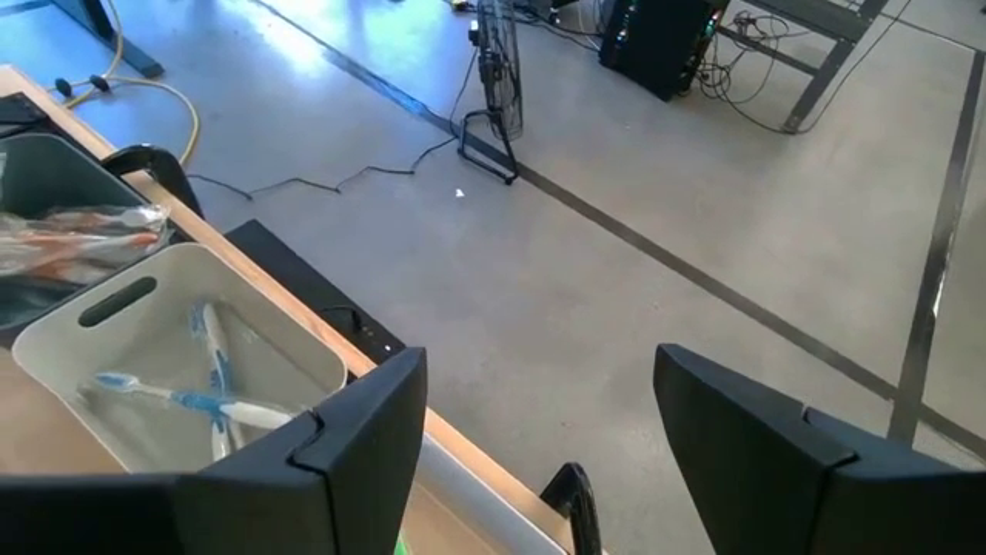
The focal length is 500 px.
Q: How far forward of the tool tip is the toothbrush located at (262, 417), along the tool axis?
A: 20.2 centimetres.
Q: need to line the fingers up with the toothbrush located at (262, 417), which way, left or right?
A: Left.
Q: To aim at the toothbrush located at (262, 417), must I shift up or down in what my camera sees?
A: Down.
